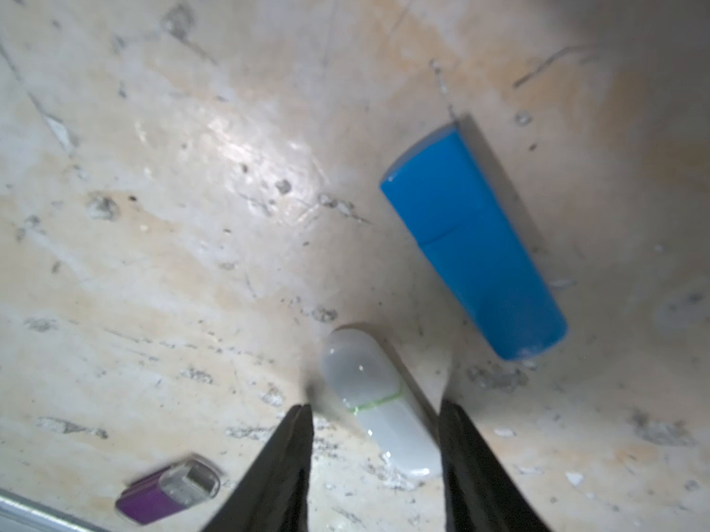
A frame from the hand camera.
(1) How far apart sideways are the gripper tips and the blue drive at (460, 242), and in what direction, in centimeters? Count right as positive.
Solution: 1.9
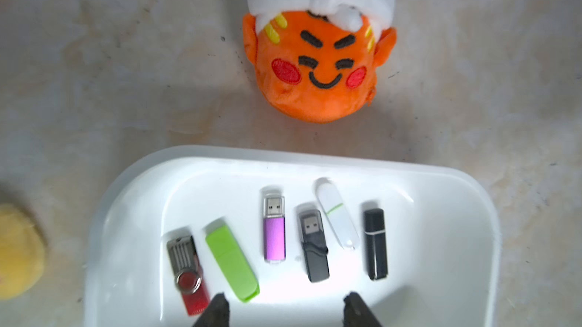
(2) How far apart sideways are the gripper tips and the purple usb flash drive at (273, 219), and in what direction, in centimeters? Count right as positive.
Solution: -1.7
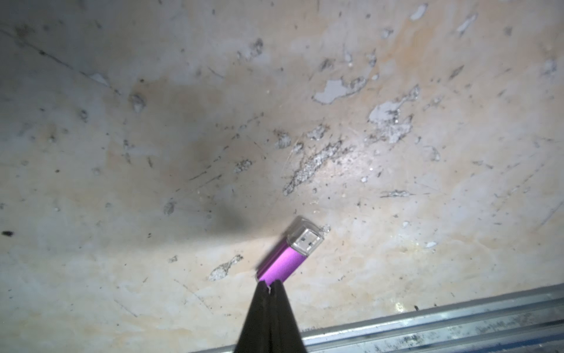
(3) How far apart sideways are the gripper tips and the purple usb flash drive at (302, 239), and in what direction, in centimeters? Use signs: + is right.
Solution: 1.5
